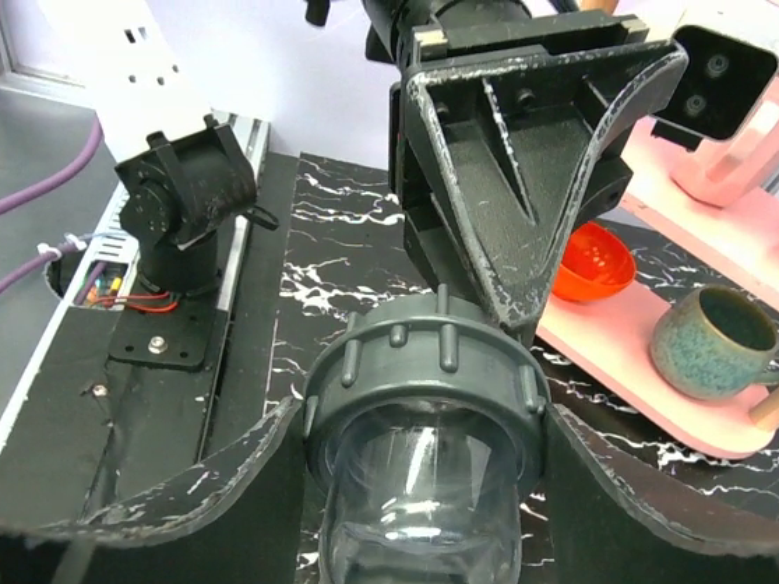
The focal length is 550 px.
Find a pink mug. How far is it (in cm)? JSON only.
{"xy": [721, 171], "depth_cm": 42.9}
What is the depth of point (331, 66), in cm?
65.3
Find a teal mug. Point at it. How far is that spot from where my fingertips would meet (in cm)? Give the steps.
Where the fingertips would meet: at (430, 412), depth ~ 14.9 cm
Teal mug: at (715, 341), depth ~ 50.2 cm
Ahead = object depth - fingertip depth = 50.2 - 14.9 = 35.3 cm
Right of the fingertips ~ 25.9 cm
Down from the fingertips ~ -1.9 cm
Straight-line distance = sqrt(ahead**2 + right**2 + down**2) = sqrt(35.3**2 + 25.9**2 + (-1.9)**2) = 43.8 cm
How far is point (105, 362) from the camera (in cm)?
41.8
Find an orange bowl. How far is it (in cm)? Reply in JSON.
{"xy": [596, 268], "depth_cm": 60.0}
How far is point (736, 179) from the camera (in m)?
0.443
